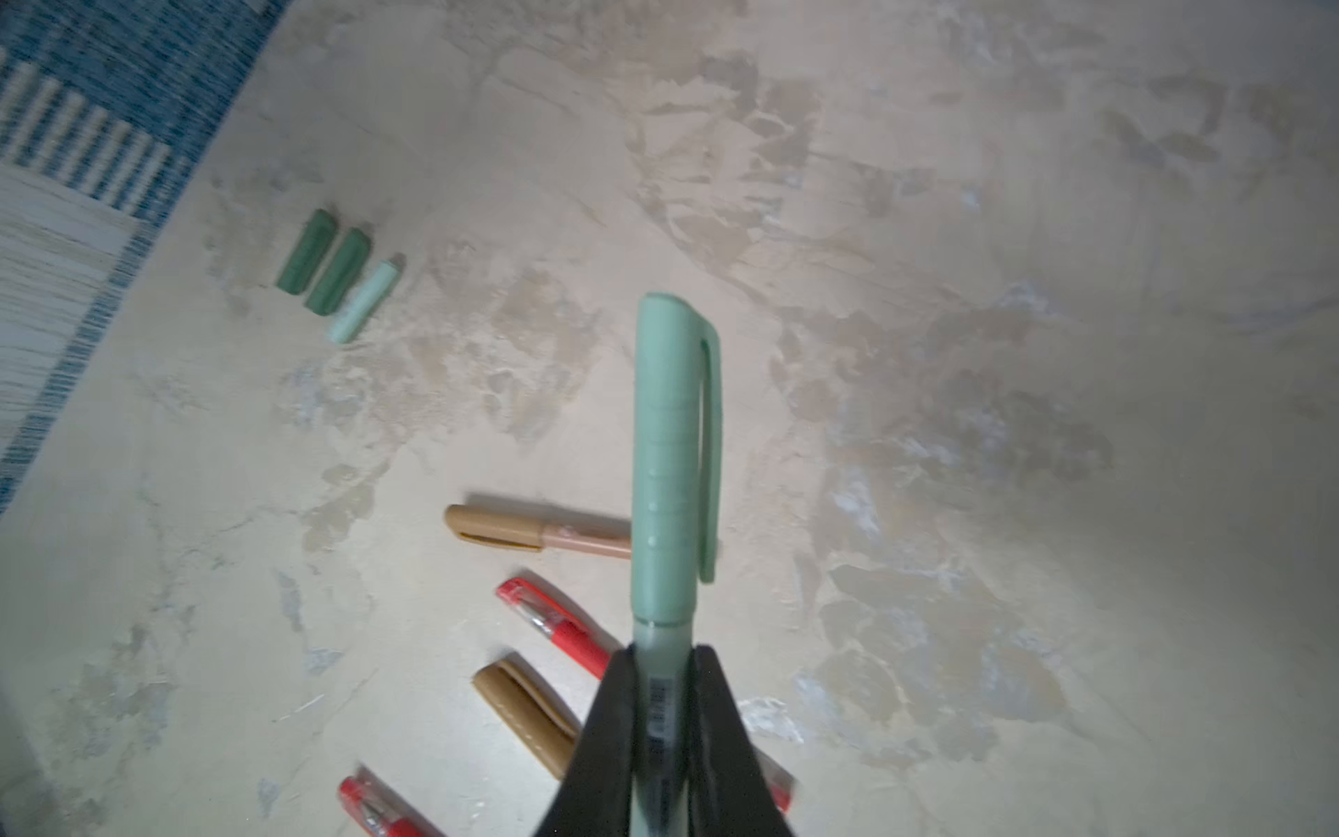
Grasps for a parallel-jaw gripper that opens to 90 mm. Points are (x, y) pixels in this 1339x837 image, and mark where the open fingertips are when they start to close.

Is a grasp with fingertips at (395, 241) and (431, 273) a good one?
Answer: No

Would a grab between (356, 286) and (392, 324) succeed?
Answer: Yes

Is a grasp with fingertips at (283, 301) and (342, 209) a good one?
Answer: Yes

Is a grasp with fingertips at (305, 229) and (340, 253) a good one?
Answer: Yes

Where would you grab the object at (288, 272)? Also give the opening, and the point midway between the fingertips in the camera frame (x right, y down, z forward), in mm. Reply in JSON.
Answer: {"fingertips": [[280, 315], [347, 198]], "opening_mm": 88, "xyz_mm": [-241, -101, 326]}

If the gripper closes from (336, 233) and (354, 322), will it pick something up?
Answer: No

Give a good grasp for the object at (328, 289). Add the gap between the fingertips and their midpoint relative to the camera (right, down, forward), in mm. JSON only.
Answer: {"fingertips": [[319, 325], [370, 227]], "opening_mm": 69, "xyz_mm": [-210, -85, 312]}

